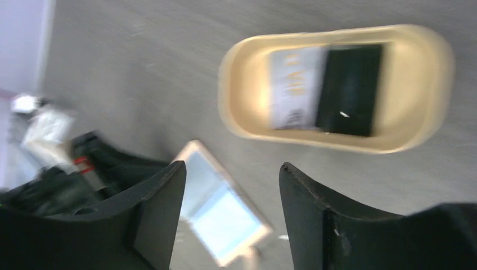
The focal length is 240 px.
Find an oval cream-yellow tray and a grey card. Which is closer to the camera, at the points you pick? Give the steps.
Oval cream-yellow tray: at (418, 60), depth ≈ 21.1 cm
Grey card: at (297, 64), depth ≈ 26.1 cm
Compare the depths: 21.1 < 26.1
Closer to the camera: oval cream-yellow tray
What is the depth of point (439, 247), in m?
0.038
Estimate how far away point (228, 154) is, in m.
0.321
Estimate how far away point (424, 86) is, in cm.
20.9
